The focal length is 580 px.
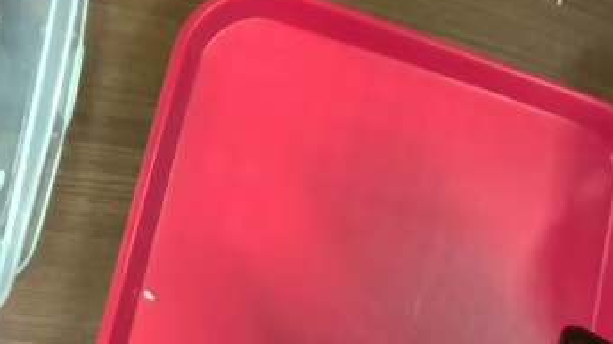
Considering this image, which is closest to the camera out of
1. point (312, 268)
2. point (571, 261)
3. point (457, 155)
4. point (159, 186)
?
point (159, 186)

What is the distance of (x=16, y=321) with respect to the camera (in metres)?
0.255

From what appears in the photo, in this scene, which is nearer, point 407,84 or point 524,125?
point 407,84

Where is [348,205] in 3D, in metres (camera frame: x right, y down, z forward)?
(0.022, 0.018, 0.308)

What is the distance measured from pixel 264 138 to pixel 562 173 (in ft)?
0.615

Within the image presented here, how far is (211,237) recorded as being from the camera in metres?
0.283

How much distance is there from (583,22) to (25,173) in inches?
13.18

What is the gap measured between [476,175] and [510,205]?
2.9 cm

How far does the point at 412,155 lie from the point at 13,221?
0.203 metres

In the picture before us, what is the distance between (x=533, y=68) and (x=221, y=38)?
192 millimetres

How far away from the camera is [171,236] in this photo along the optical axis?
10.89 inches

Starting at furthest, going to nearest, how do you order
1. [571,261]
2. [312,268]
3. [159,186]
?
1. [571,261]
2. [312,268]
3. [159,186]

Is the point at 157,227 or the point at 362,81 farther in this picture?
the point at 362,81

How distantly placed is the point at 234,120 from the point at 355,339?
0.131 metres

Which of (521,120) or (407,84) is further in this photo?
(521,120)

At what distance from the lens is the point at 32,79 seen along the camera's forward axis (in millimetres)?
255

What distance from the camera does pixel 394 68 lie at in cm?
31.8

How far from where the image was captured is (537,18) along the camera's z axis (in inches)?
14.01

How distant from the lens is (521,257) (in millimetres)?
346

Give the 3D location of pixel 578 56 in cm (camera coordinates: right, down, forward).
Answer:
(16.9, -7.2, 36.6)

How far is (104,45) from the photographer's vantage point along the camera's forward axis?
0.269 metres

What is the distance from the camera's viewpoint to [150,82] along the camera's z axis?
277 mm

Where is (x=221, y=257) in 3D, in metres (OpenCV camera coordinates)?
(-0.042, 0.042, 0.285)
